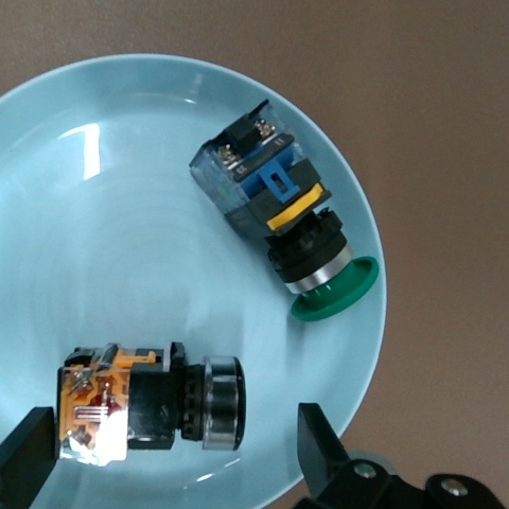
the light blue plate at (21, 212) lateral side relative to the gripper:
left
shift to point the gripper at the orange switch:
9 millimetres left; 14 millimetres up
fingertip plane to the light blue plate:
6 millimetres
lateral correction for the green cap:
61 millimetres right
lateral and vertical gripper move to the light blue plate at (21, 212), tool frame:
63 millimetres left; 81 millimetres up
